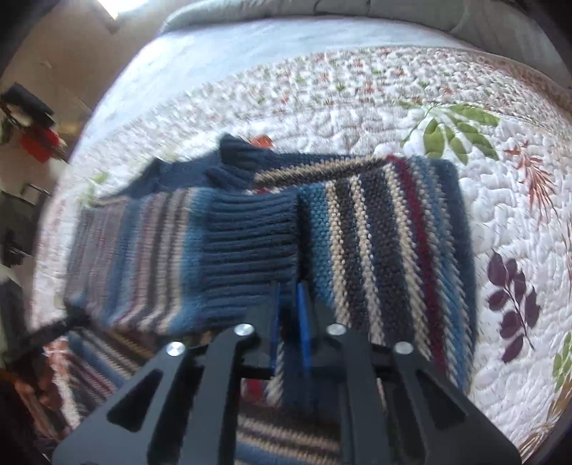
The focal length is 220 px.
1. Please report the distance between the lens and point 298,271.
5.2 in.
2. Guess how far the quilt near 393,107 is from the lens.
7.1 in.
3. In this picture, how far from the camera is point 200,140?
That's 9.9 in.
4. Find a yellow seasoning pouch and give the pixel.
I can't tell, because I don't see any yellow seasoning pouch.
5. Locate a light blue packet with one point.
The camera can't see the light blue packet from here.
